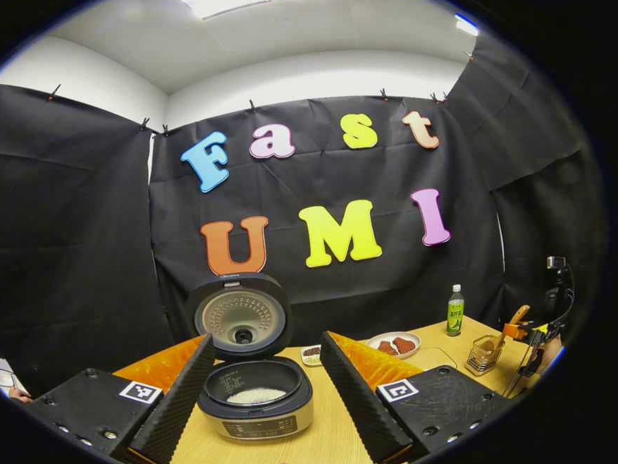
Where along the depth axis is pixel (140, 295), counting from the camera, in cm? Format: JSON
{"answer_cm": 76.8}
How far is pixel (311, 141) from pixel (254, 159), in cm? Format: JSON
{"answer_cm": 31.3}
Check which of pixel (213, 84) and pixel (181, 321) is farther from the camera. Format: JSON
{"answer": "pixel (213, 84)"}
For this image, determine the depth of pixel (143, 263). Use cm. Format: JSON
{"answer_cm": 82.9}
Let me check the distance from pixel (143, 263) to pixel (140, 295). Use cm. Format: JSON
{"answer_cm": 17.4}
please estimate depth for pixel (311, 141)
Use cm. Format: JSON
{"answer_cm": 107.0}
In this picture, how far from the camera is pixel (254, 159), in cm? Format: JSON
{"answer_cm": 105.0}
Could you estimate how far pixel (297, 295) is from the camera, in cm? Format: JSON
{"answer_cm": 95.3}
